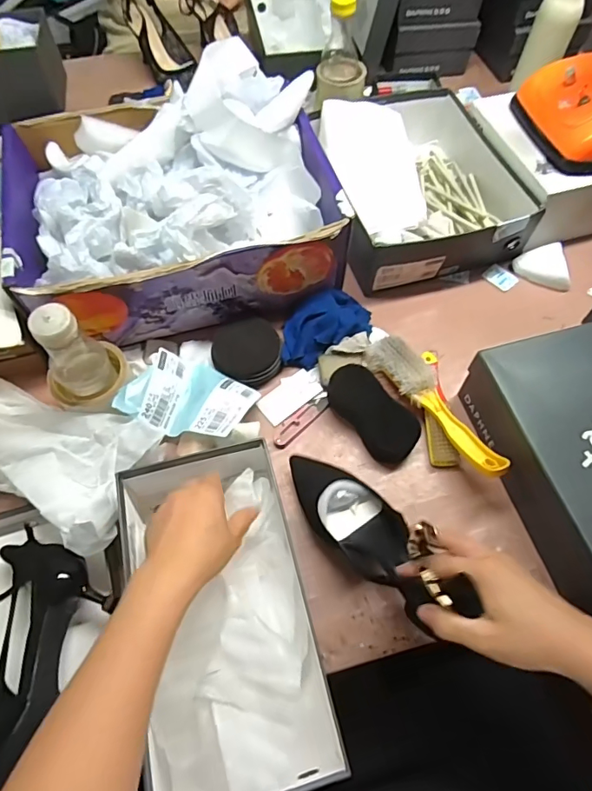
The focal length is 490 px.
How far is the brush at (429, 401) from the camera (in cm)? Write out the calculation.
Edges: (374, 341), (507, 469)
Physical span across the line of sight ≈ 22.5 cm
Span in the image = sqrt((507 - 374)^2 + (469 - 341)^2) = 185 px
Distance = focal length * physical span / span in the image = 490 * 22.5 / 185 = 59.6 cm
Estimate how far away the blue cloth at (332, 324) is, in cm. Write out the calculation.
Edges: (282, 363), (369, 311)
Physical span across the line of sight ≈ 13.7 cm
Span in the image = sqrt((369 - 282)^2 + (363 - 311)^2) = 101 px
Distance = focal length * physical span / span in the image = 490 * 13.7 / 101 = 66.5 cm
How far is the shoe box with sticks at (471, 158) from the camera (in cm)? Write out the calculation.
Edges: (440, 90), (439, 278)
Physical span across the line of sight ≈ 29.6 cm
Span in the image = sqrt((440 - 439)^2 + (278 - 90)^2) = 188 px
Distance = focal length * physical span / span in the image = 490 * 29.6 / 188 = 77.1 cm
